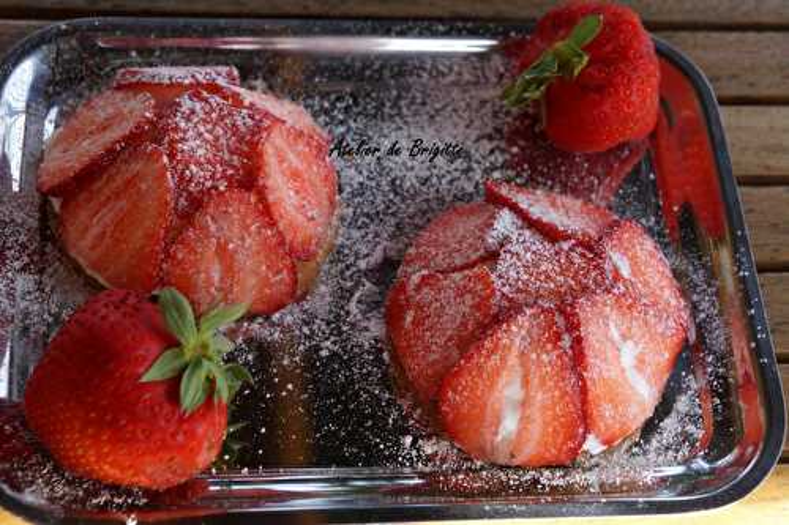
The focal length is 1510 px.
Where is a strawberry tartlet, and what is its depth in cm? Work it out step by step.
Position in the image: (535, 325)
Endpoints: (390, 290), (674, 360)
Apparent size = √((674 − 390)² + (360 − 290)²) = 292 px
True size ≈ 7.4 cm
Distance from the camera = focal length × true size ÷ apparent size = 1510 × 7.4 ÷ 292 = 38.3 cm
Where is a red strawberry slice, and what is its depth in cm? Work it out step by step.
Position in the image: (516, 394)
Endpoints: (504, 464), (534, 308)
Apparent size = √((534 − 504)² + (464 − 308)²) = 159 px
True size ≈ 3.9 cm
Distance from the camera = focal length × true size ÷ apparent size = 1510 × 3.9 ÷ 159 = 37.0 cm
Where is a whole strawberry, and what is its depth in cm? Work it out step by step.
Position in the image: (134, 390)
Endpoints: (38, 435), (243, 311)
Apparent size = √((243 − 38)² + (435 − 311)²) = 240 px
True size ≈ 5.5 cm
Distance from the camera = focal length × true size ÷ apparent size = 1510 × 5.5 ÷ 240 = 34.6 cm
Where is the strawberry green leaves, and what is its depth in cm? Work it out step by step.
Position in the image: (198, 352)
Endpoints: (177, 290), (215, 399)
Apparent size = √((215 − 177)² + (399 − 290)²) = 115 px
True size ≈ 2.6 cm
Distance from the camera = focal length × true size ÷ apparent size = 1510 × 2.6 ÷ 115 = 34.1 cm
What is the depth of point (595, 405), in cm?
37.8
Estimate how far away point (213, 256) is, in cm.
38.3
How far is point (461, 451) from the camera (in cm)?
38.7
